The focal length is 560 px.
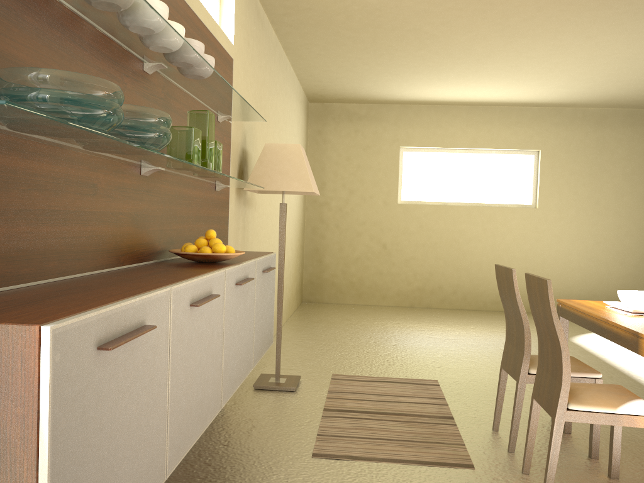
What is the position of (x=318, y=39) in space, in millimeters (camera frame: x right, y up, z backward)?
(-34, 1958, -5419)

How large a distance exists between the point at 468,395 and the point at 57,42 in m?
3.54

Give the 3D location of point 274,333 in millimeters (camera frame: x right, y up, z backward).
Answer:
(-503, -976, -5907)

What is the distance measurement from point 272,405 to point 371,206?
497cm

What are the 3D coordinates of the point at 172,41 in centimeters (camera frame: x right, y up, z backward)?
(-51, 68, -190)

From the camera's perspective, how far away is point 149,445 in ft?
4.87

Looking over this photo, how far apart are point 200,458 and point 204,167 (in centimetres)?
157

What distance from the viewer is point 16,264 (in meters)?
1.44

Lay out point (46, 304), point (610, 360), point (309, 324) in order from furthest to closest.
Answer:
point (309, 324), point (610, 360), point (46, 304)

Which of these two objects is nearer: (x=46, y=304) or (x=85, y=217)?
(x=46, y=304)

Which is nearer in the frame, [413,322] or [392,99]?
[413,322]

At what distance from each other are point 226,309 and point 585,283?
23.6 feet

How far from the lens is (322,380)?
14.3ft

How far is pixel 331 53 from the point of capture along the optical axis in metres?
5.83

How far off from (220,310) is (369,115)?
6.55m

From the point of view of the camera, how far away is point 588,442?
327 cm

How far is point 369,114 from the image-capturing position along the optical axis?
325 inches

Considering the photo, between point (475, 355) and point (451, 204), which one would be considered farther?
point (451, 204)

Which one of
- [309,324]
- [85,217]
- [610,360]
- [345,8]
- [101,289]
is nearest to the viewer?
[101,289]

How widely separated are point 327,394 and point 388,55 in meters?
3.62

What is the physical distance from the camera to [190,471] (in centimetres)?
272

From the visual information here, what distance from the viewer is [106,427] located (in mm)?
1231

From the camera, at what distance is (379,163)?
8.27 m
